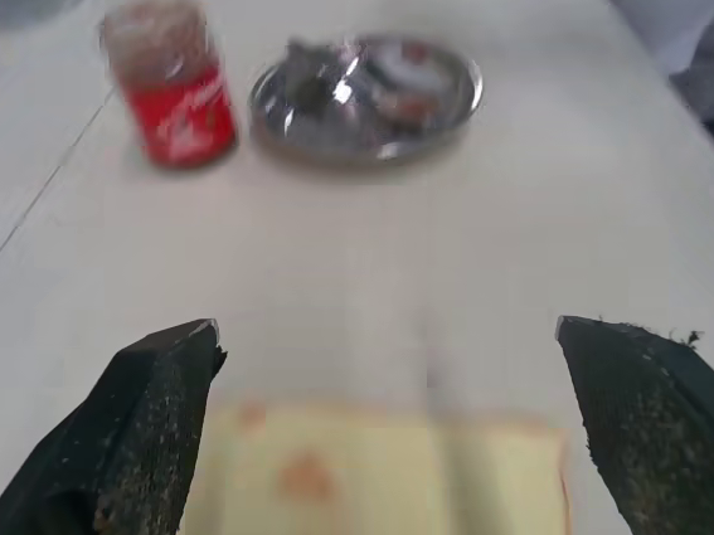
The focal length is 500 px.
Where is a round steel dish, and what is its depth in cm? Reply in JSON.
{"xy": [344, 130], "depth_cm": 30.8}
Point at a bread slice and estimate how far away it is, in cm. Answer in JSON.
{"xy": [311, 497], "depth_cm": 15.8}
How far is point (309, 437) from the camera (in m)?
0.172
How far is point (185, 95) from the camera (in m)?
0.270
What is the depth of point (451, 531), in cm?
14.8
